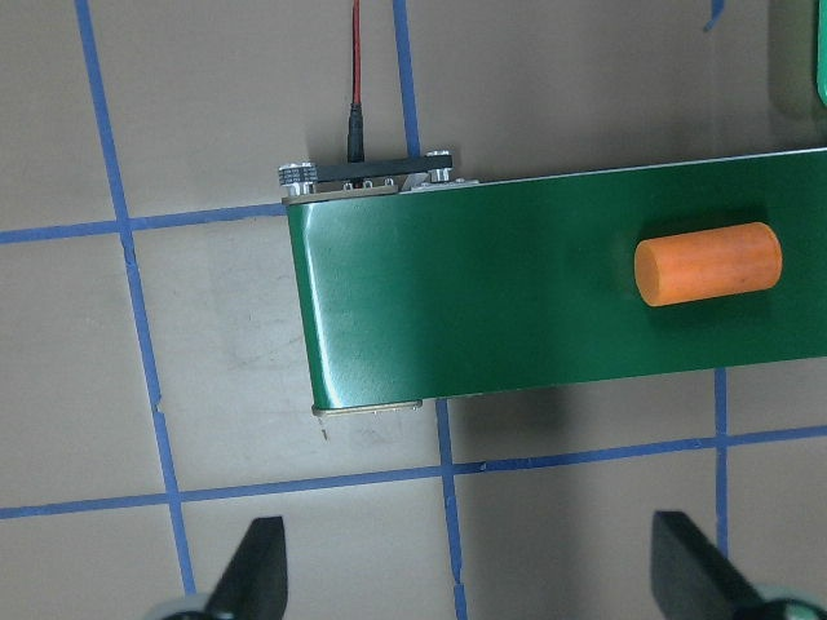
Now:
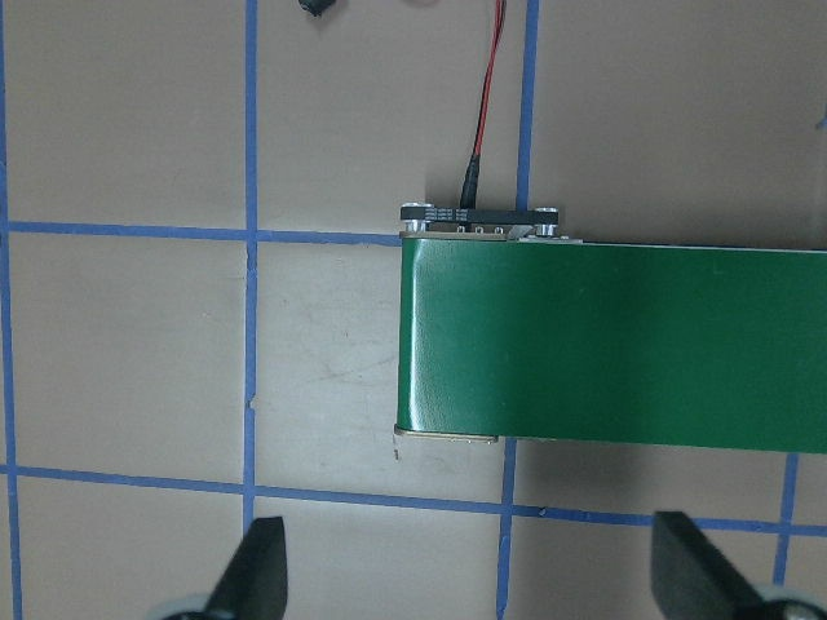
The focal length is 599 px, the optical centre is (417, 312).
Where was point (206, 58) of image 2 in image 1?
[33, 30]
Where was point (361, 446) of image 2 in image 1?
[286, 432]
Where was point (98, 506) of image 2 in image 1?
[11, 545]
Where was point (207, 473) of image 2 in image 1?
[124, 489]
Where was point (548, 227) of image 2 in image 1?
[443, 172]
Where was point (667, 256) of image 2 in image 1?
[568, 185]
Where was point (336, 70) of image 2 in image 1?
[186, 26]
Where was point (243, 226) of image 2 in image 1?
[113, 217]
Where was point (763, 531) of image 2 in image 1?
[701, 447]
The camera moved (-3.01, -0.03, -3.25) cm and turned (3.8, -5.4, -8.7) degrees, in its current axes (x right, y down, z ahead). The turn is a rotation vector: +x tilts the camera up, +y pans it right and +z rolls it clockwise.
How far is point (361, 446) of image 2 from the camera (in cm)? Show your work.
Same point in image 1: (286, 432)
Lens distortion: small
With the camera's turn undone = (286, 432) rotated by (-3.8, 5.4, 8.7) degrees = (323, 454)
Disparity in x = 323 − 361 = -38 px
Pixels from centre = 323 − 417 = -94 px
Depth = (focal length × move right − pixels from centre × move ahead) / disparity = (599 × (-3.01) − (-94) × (-3.25)) / (-38) = (-1802.99 − 305.5) / (-38) = -2108.49 / (-38) = 55.5 cm
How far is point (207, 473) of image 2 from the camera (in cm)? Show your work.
Same point in image 1: (124, 489)
Lens distortion: small
With the camera's turn undone = (124, 489) rotated by (-3.8, 5.4, 8.7) degrees = (161, 483)
Disparity in x = 161 − 207 = -46 px
Pixels from centre = 161 − 417 = -256 px
Depth = (focal length × move right − pixels from centre × move ahead) / disparity = (599 × (-3.01) − (-256) × (-3.25)) / (-46) = (-1802.99 − 832) / (-46) = -2634.99 / (-46) = 57.3 cm
